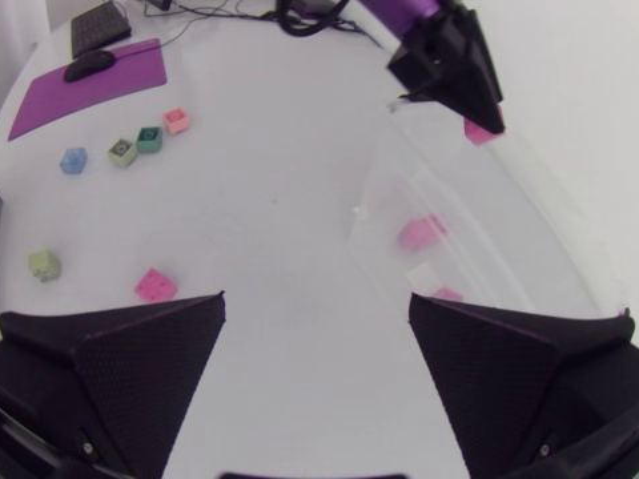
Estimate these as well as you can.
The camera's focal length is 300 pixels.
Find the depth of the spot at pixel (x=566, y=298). around 10.0 in
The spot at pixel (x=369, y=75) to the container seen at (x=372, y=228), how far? around 18.2 in
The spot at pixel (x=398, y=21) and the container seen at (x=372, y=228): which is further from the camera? the container seen at (x=372, y=228)
